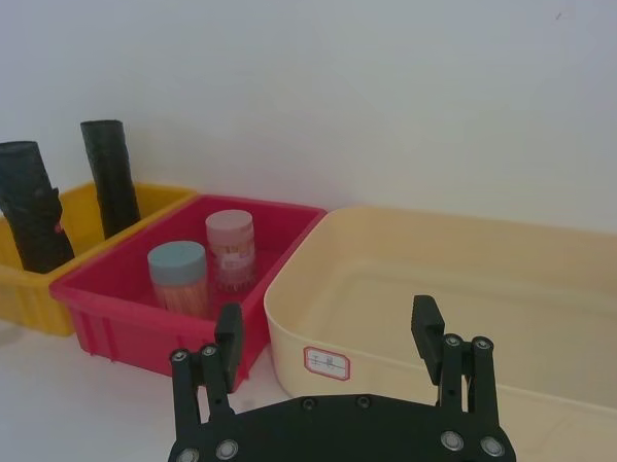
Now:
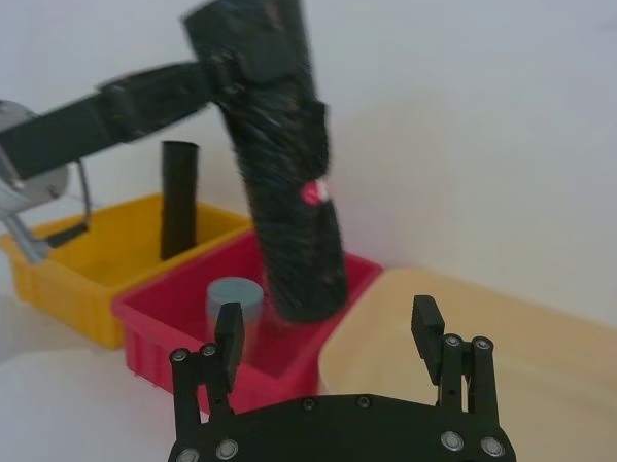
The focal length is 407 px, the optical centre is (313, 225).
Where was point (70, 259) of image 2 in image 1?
[8, 259]
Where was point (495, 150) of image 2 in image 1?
[412, 75]
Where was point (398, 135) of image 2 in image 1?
[317, 75]
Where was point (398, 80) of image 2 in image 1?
[307, 19]
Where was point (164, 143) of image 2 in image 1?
[84, 125]
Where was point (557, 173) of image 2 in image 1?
[472, 87]
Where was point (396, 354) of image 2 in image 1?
[350, 289]
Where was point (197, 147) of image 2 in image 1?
[119, 123]
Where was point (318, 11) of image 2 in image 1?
out of view
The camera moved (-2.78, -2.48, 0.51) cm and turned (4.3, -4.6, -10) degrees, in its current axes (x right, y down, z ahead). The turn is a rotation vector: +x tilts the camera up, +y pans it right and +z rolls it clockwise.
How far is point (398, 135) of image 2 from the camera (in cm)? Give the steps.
In image 1: (317, 75)
Lens distortion: small
With the camera's turn undone = (317, 75) rotated by (-4.3, 4.6, 10) degrees = (372, 114)
Shift in x = 372 - 398 = -26 px
Pixels from centre = 372 - 313 = 59 px
Depth = (focal length · move right - pixels from centre · move ahead) / shift = (407 · (-2.78) - 59 · 0.51) / (-26) = (-1131.46 - 30.09) / (-26) = -1161.55 / (-26) = 44.7 cm
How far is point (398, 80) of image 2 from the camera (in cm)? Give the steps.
In image 1: (307, 19)
Lens distortion: small
With the camera's turn undone = (307, 19) rotated by (-4.3, 4.6, 10) degrees = (371, 60)
Shift in x = 371 - 398 = -27 px
Pixels from centre = 371 - 313 = 58 px
Depth = (focal length · move right - pixels from centre · move ahead) / shift = (407 · (-2.78) - 58 · 0.51) / (-27) = (-1131.46 - 29.58) / (-27) = -1161.04 / (-27) = 43.0 cm
